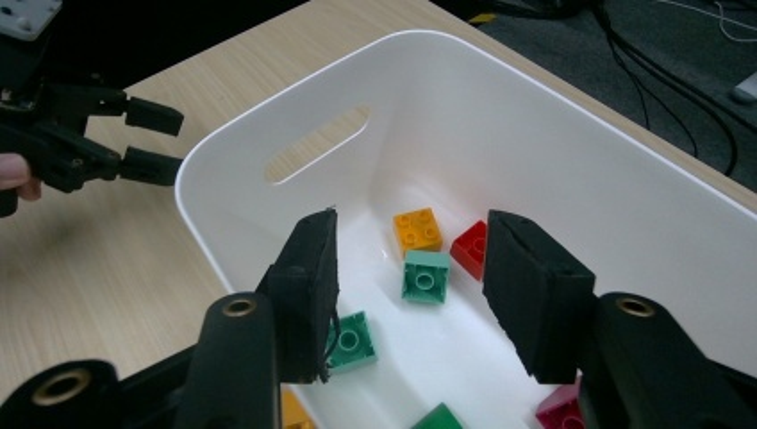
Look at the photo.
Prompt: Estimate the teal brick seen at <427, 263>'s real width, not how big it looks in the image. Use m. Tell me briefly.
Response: For the teal brick seen at <427, 263>, the width is 0.030 m.

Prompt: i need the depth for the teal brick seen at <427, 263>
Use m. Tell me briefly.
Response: The camera is separated from the teal brick seen at <427, 263> by 0.270 m.

